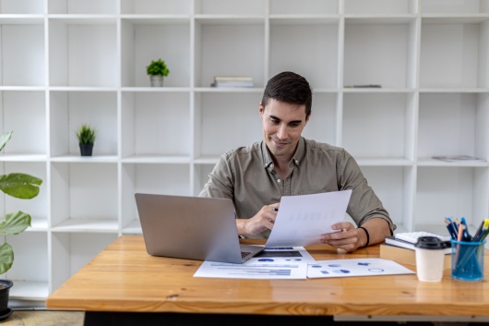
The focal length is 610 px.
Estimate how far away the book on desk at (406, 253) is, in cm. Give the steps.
Edge pixels: (380, 245), (451, 253)
Physical size across the view ~ 23.4 cm
Apparent size = sqrt((451 - 380)**2 + (253 - 245)**2) = 71 px
Distance = focal length * physical size / apparent size = 610 * 23.4 / 71 = 201.0 cm
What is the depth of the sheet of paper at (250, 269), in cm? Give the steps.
Edge pixels: (196, 270), (307, 270)
Physical size across the view ~ 33.3 cm
Apparent size = 307 - 196 = 111 px
Distance = focal length * physical size / apparent size = 610 * 33.3 / 111 = 183.0 cm
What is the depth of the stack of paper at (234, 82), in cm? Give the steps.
Edge pixels: (210, 84), (253, 84)
Physical size across the view ~ 26.6 cm
Apparent size = 253 - 210 = 43 px
Distance = focal length * physical size / apparent size = 610 * 26.6 / 43 = 377.3 cm
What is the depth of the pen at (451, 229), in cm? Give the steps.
Edge pixels: (447, 217), (454, 239)
Physical size across the view ~ 6.9 cm
Apparent size = sqrt((454 - 447)**2 + (239 - 217)**2) = 23 px
Distance = focal length * physical size / apparent size = 610 * 6.9 / 23 = 183.0 cm
